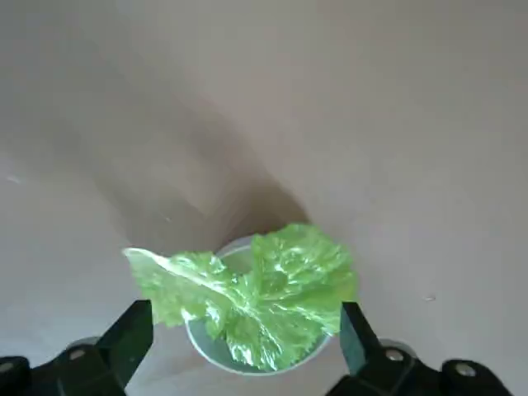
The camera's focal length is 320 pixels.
Input: Which way is the lettuce at (256, 289) from the fingertips, left or right, and how far?
Output: right 0.1 cm
Input: How much further along its pointing direction must the tool tip go to reach the level of the lettuce at (256, 289)?
Output: around 5.7 cm
